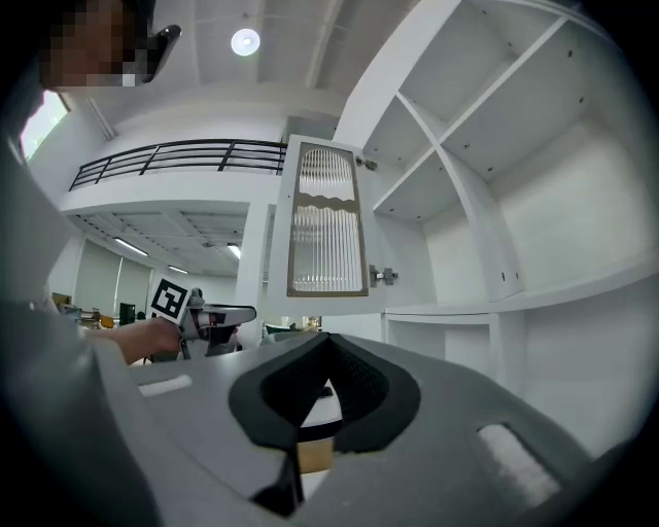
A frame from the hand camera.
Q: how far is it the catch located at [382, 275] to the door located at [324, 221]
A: about 9 inches
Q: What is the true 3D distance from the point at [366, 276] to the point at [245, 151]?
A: about 101 inches
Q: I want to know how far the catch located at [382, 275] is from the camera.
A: about 17 inches
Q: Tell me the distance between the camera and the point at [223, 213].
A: about 79 inches
